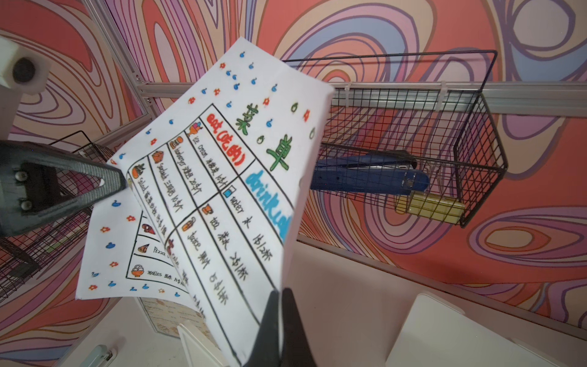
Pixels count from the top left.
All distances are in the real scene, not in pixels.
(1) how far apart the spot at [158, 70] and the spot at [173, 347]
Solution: about 685mm
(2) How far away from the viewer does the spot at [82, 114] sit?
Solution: about 537mm
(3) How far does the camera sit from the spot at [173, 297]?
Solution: about 231mm
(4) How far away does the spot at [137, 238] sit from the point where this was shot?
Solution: about 211mm
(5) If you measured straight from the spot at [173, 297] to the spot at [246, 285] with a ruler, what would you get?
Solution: about 172mm
